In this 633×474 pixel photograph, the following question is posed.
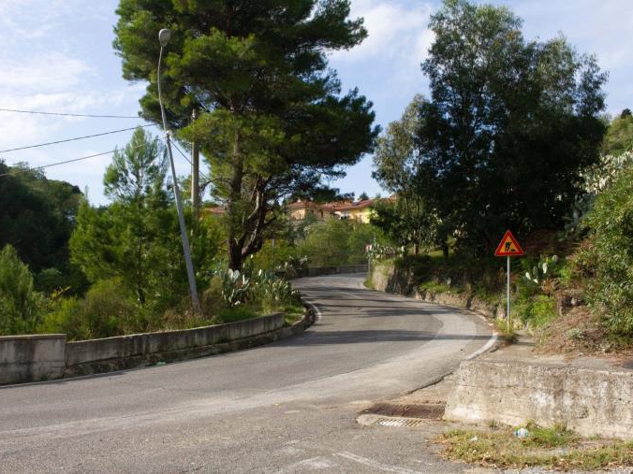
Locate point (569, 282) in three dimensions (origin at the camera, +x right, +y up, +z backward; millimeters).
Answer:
(6273, -1136, -15225)

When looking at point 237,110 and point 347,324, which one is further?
point 237,110

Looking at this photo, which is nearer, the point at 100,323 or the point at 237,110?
the point at 100,323

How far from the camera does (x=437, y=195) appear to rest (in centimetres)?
2998

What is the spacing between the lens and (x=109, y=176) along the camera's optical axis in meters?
17.1

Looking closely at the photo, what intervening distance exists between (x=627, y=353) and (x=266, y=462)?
6.94 metres

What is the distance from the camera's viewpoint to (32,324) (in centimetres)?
1450

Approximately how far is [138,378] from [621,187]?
9.82m

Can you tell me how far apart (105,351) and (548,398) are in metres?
9.46

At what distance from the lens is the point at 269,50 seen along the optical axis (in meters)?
23.9

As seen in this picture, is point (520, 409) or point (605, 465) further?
point (520, 409)

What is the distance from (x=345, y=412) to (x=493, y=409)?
208 centimetres

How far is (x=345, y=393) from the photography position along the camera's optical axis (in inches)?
390

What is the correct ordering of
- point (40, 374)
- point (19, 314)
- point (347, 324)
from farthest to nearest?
point (347, 324)
point (19, 314)
point (40, 374)

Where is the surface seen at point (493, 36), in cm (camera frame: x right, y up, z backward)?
(822, 933, -2860)

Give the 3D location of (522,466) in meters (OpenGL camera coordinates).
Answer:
(1.83, -2.04, -5.44)

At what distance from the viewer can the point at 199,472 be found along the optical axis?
5.50 meters

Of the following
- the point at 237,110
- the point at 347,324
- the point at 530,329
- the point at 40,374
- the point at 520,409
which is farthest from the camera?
the point at 237,110

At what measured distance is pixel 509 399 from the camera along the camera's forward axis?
705cm

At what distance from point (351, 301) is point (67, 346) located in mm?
19316

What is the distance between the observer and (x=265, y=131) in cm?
2285

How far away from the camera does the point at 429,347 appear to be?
15.1 m

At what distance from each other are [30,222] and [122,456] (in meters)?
54.6
